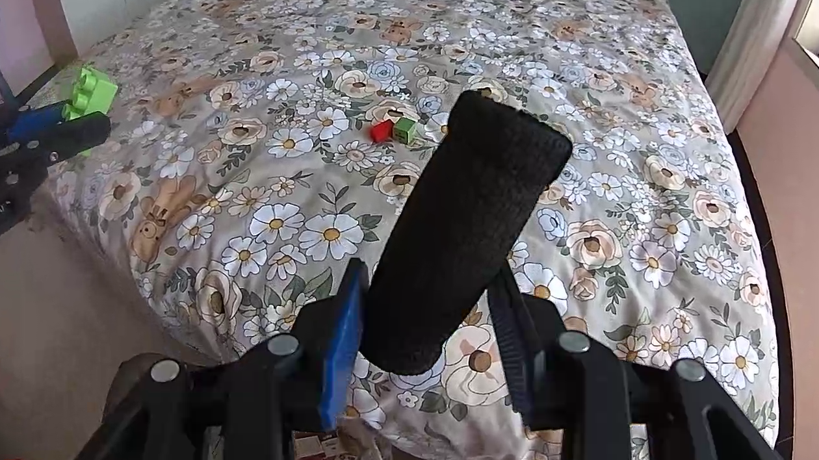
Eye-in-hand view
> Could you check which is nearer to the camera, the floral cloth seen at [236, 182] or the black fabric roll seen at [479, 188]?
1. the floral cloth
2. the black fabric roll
2. the black fabric roll
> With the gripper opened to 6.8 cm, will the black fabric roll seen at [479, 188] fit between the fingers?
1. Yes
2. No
1. Yes
